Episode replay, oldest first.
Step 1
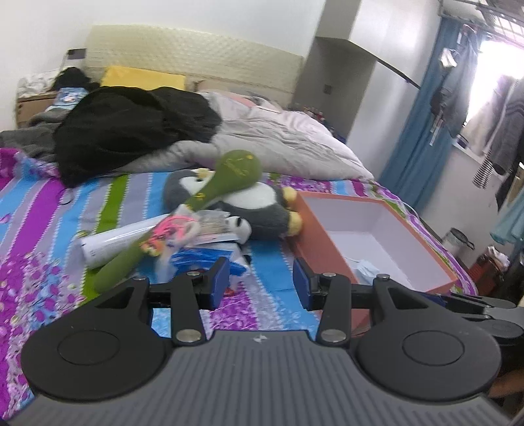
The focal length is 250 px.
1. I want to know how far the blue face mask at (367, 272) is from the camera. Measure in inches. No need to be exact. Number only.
21
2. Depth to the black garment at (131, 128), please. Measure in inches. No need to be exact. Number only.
22
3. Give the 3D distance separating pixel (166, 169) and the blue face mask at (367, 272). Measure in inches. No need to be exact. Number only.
24
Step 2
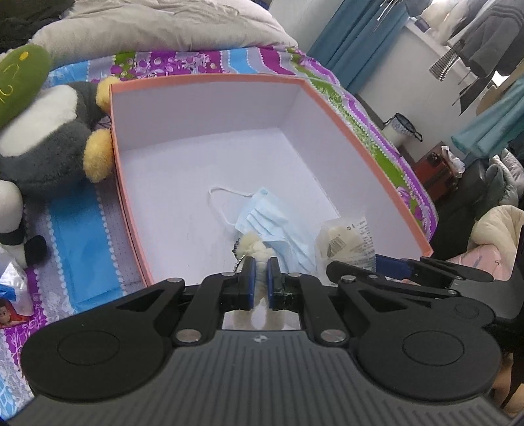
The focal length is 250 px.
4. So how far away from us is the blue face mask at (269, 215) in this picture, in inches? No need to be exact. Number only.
12
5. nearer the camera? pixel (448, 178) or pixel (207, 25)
pixel (207, 25)
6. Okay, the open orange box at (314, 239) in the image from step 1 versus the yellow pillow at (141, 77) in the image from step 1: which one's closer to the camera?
open orange box
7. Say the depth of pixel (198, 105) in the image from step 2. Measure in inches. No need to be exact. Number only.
12
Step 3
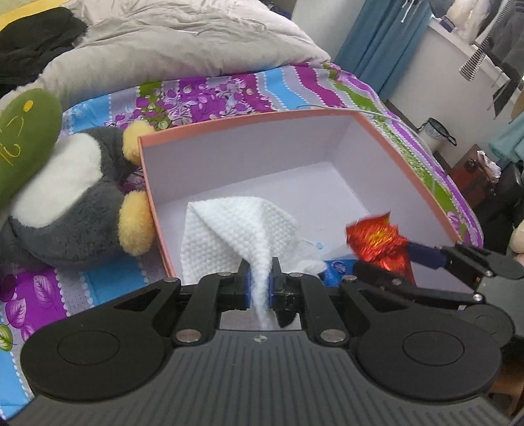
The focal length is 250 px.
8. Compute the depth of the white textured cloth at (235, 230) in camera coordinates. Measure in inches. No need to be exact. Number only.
6
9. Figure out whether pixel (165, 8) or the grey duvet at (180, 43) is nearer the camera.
grey duvet at (180, 43)
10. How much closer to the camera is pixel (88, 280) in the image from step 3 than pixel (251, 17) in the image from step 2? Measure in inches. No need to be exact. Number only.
19
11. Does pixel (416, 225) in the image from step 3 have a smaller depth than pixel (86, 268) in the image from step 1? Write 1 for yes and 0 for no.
1
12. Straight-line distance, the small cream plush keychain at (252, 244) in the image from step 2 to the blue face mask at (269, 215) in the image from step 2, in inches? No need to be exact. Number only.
6
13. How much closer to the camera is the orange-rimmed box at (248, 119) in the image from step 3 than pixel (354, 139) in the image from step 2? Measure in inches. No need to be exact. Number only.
3
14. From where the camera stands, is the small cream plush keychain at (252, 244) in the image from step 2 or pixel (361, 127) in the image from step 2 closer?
small cream plush keychain at (252, 244) in the image from step 2
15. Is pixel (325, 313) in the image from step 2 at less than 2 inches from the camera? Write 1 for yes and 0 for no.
0
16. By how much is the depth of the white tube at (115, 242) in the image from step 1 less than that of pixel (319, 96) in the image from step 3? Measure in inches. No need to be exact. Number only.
6
